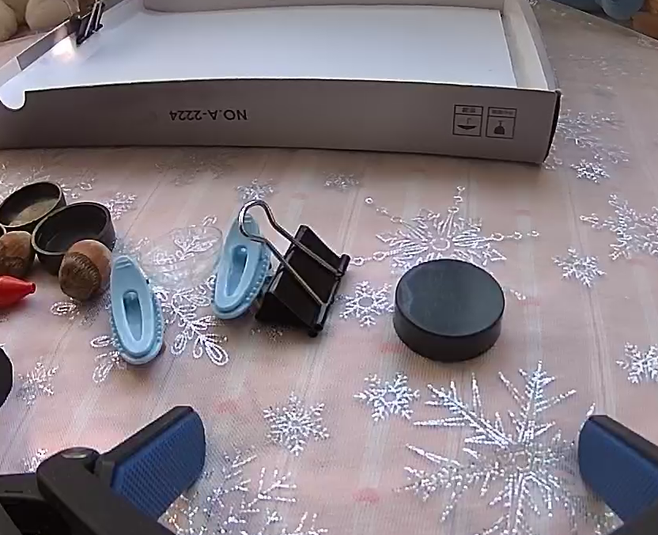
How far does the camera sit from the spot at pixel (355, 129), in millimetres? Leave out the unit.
249
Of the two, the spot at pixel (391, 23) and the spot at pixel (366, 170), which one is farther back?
spot at pixel (391, 23)
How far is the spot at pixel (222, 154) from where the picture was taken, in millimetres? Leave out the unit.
264
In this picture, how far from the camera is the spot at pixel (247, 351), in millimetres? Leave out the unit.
178
